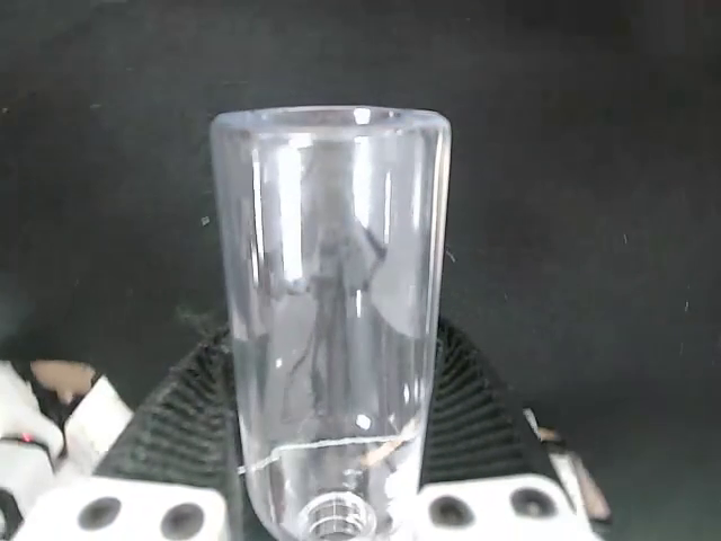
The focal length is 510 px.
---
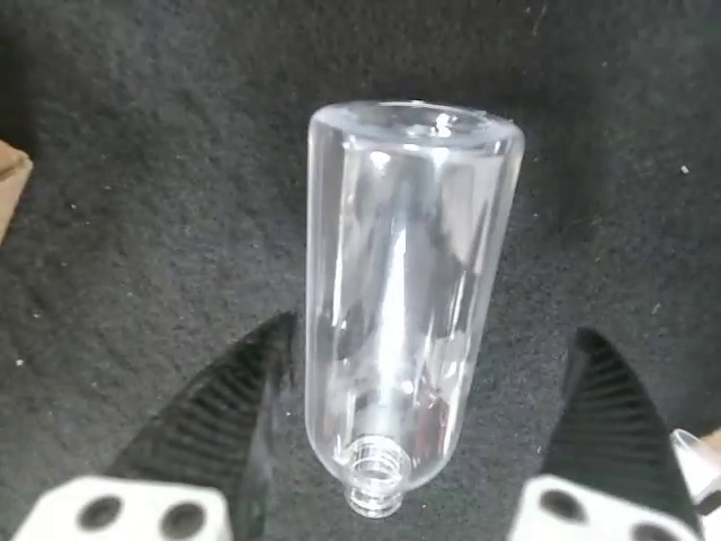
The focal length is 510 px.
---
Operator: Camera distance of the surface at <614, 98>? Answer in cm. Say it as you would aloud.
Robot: eleven centimetres
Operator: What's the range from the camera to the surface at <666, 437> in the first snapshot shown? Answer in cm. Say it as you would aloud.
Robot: twenty-five centimetres
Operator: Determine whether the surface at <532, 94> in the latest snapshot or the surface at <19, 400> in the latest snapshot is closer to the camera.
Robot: the surface at <532, 94> in the latest snapshot
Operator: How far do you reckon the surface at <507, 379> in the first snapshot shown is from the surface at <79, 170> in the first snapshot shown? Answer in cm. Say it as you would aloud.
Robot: twenty-one centimetres
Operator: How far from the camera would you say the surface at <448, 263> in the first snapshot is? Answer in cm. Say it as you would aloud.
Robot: twenty-two centimetres
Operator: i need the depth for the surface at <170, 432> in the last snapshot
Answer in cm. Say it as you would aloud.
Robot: nine centimetres
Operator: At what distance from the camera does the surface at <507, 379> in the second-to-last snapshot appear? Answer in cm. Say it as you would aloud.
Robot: twenty-four centimetres
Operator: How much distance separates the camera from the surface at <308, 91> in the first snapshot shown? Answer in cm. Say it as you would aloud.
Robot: nineteen centimetres
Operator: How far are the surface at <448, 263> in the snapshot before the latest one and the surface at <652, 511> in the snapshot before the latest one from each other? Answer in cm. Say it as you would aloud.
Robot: nineteen centimetres
